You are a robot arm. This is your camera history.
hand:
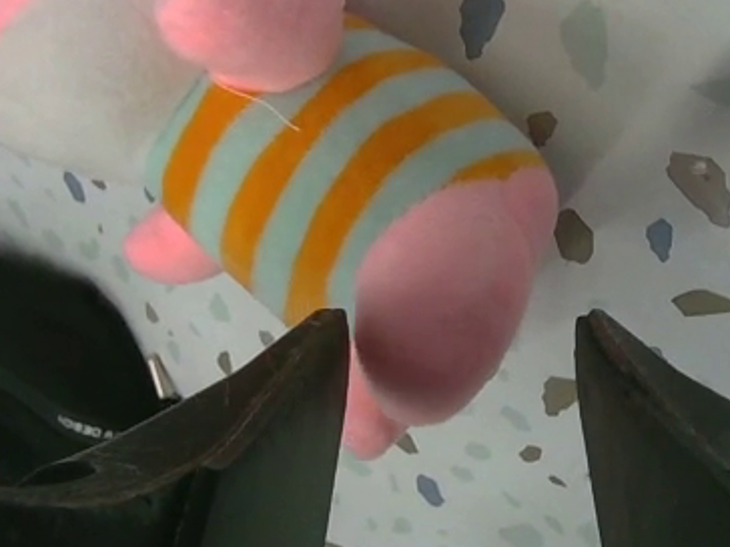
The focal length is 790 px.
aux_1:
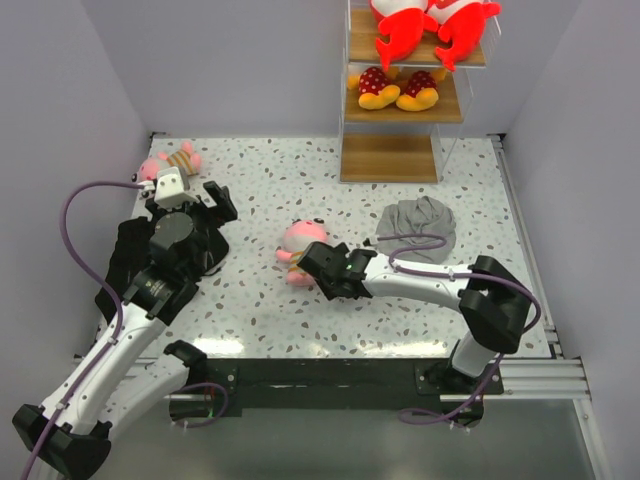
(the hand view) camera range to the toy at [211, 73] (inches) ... 6.1
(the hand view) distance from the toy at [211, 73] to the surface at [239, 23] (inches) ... 0.7
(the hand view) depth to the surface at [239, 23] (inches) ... 5.5
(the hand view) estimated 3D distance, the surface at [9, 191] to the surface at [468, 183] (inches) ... 11.9
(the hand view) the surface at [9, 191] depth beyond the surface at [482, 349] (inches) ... 9.5
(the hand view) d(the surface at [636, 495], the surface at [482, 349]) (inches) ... 2.3
